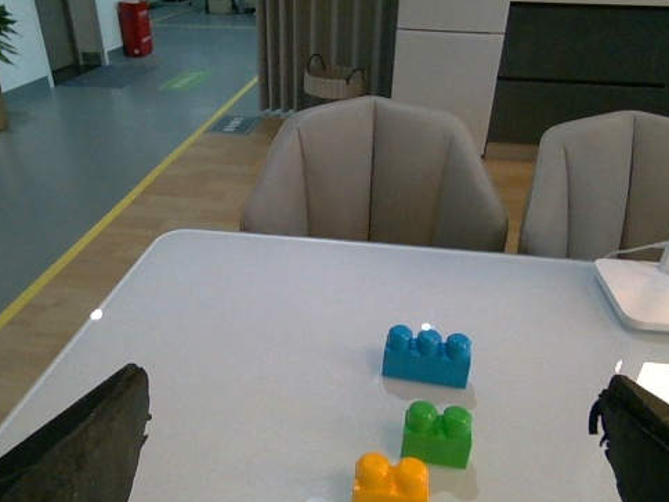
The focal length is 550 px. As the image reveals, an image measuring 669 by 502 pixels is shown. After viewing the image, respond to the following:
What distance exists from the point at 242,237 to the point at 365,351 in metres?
0.354

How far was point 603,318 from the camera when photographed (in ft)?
2.478

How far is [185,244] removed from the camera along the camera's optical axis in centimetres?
90.4

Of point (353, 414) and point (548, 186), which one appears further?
point (548, 186)

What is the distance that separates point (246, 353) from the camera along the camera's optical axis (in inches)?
26.32

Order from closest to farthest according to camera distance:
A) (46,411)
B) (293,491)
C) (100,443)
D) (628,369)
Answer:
(100,443) → (293,491) → (46,411) → (628,369)

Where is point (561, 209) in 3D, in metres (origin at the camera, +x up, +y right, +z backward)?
(0.072, 0.395, -0.971)

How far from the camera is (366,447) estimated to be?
542mm

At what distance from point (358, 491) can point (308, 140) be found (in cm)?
69.3

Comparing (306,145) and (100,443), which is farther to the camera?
(306,145)

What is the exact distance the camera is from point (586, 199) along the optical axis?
0.979 metres

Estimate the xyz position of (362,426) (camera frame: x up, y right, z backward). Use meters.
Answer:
(-0.182, 0.029, -0.566)

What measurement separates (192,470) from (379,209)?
0.645 meters

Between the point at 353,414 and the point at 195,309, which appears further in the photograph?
the point at 195,309

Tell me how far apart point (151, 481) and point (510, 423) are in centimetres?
36.5

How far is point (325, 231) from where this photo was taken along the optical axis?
1.062 metres

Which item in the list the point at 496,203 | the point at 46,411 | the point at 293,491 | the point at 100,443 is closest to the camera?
the point at 100,443

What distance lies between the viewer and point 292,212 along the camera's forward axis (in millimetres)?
1010

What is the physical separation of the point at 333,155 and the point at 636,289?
54.0 cm

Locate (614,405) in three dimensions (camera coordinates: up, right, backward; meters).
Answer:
(-0.027, 0.048, -0.095)

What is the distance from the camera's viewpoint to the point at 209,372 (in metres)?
0.637

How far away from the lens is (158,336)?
2.273 feet

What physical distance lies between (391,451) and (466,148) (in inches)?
23.83
